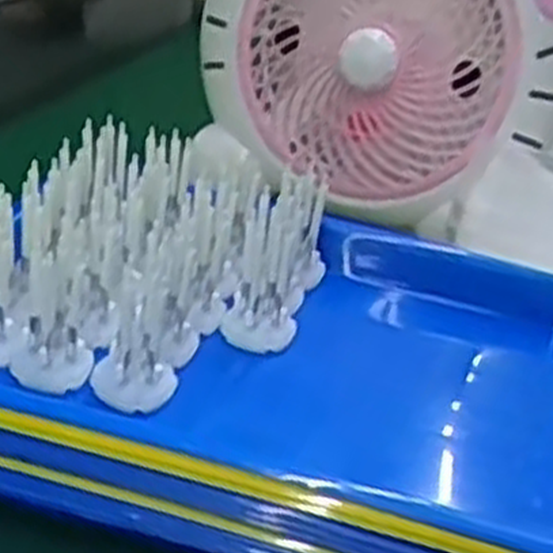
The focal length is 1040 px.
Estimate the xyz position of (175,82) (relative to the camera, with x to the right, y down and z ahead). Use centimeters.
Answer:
(-7.0, -13.4, 73.7)

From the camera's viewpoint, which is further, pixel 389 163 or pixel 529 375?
pixel 389 163

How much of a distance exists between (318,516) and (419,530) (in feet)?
0.126

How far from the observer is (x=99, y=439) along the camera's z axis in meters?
0.404

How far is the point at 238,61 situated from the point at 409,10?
11.3cm

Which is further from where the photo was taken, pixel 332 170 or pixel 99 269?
pixel 332 170

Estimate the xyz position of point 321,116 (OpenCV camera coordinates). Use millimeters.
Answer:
(27, -98, 660)

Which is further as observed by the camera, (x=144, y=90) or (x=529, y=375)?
(x=144, y=90)

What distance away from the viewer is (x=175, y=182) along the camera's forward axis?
560 millimetres

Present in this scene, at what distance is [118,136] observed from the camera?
55.9 centimetres

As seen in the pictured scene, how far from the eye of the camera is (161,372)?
1.495ft

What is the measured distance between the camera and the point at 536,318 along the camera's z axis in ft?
1.833

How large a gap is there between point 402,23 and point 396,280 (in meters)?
0.198

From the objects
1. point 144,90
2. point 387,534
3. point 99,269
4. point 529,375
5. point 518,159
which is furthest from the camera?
point 144,90

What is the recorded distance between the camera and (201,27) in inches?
27.59

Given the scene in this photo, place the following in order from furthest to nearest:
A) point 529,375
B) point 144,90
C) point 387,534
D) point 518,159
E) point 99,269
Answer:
point 144,90, point 518,159, point 529,375, point 99,269, point 387,534

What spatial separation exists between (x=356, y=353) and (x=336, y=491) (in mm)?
175

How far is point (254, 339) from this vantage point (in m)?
0.506

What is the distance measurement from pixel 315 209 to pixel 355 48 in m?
0.129

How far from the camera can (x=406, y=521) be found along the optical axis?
385 millimetres

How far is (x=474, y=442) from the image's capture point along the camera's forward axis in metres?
0.471

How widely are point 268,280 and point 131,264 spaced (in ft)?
0.222

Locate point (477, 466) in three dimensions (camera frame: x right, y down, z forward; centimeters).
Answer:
(8.8, 8.3, 45.5)
